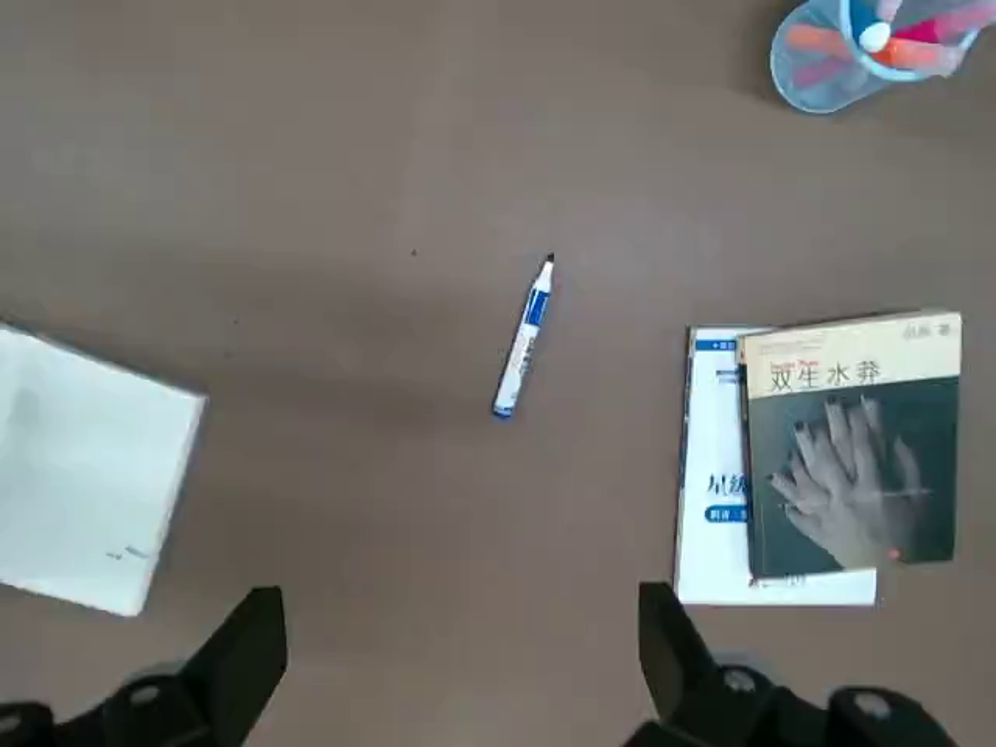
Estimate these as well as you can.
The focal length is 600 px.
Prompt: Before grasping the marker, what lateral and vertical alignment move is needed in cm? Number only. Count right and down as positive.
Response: 2.6, -4.8

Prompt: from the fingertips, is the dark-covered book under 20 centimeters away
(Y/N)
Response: N

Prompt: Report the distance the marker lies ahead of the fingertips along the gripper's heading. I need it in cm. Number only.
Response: 33.3

